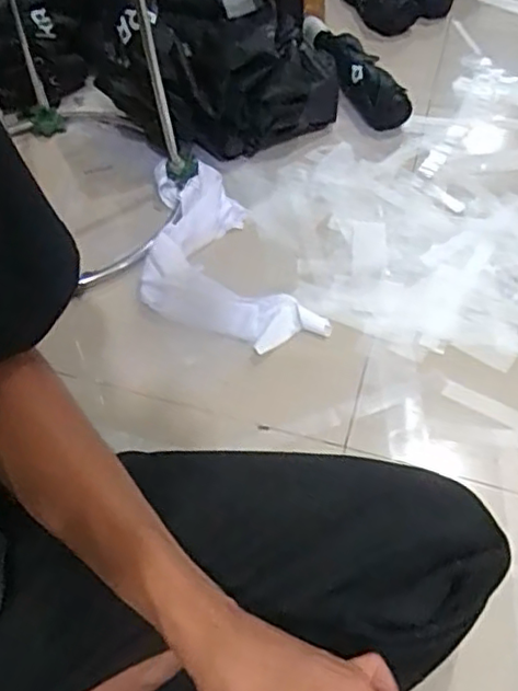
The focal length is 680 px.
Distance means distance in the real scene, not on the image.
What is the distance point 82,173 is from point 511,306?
0.59m

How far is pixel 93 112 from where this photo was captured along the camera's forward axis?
3.290ft

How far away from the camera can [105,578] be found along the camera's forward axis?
397 millimetres

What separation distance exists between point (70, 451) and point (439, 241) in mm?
555

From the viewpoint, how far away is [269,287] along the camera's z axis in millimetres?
784

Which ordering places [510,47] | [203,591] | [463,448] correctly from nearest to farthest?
[203,591], [463,448], [510,47]

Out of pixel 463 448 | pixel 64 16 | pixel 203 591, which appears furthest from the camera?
pixel 64 16

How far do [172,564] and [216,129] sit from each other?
2.186 ft

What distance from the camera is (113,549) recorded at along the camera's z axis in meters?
0.39

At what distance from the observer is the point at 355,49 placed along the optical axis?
100.6cm

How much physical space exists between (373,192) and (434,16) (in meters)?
0.44

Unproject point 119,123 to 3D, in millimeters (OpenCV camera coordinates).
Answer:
(-203, -324, 968)

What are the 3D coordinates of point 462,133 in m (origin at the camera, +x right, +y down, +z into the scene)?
(0.288, -0.301, 0.964)

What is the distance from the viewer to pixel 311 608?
1.516 feet

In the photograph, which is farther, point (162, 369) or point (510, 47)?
point (510, 47)

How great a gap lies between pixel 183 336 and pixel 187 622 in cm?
41.9

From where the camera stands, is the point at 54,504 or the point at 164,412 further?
the point at 164,412

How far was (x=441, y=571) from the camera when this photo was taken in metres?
0.47

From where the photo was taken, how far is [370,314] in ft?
2.48

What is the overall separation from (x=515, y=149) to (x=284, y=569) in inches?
27.43

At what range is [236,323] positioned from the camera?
753 millimetres

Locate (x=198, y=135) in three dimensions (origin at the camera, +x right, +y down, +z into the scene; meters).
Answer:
(-0.082, -0.286, 0.909)

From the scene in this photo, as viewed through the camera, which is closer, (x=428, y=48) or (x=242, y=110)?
(x=242, y=110)
